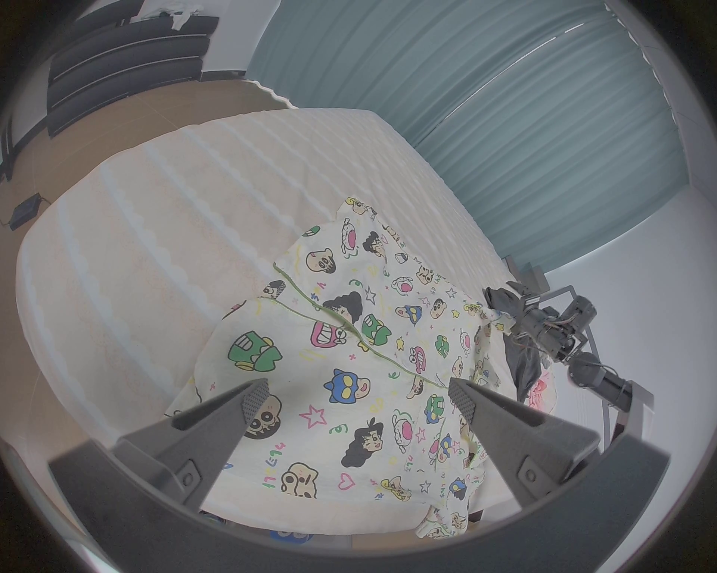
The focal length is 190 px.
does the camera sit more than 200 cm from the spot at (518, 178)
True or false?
False.
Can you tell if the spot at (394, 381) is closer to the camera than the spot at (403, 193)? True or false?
True.
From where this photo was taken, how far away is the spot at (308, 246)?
25.5 cm.
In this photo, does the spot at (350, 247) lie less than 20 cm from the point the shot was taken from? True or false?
False.
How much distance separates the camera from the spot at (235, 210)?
21.4 cm.
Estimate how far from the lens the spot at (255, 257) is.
20.7 cm.
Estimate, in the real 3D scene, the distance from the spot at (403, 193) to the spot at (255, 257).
49.0 cm.
